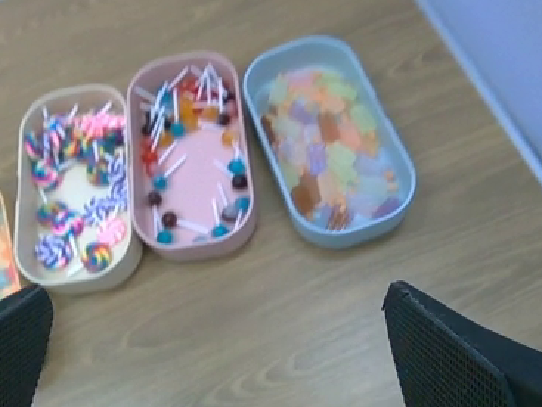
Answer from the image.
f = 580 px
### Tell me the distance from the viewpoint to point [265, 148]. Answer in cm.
approximately 48.9 cm

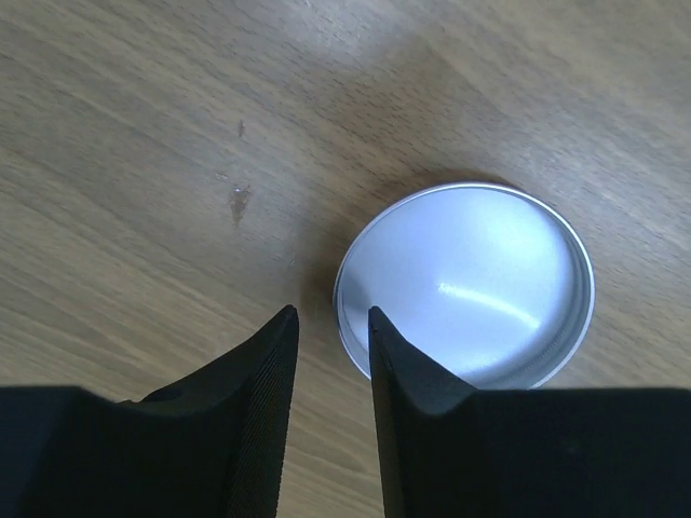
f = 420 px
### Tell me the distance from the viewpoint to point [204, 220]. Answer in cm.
approximately 14.9 cm

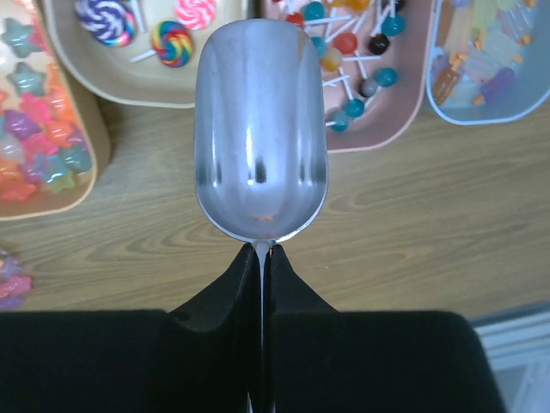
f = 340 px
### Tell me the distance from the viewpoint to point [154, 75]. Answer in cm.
approximately 22.4 cm

